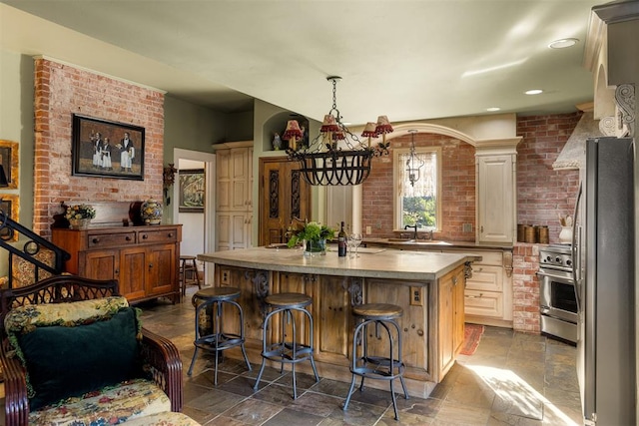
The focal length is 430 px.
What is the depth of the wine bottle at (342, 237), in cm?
388.3
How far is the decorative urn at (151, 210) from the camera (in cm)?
573.8
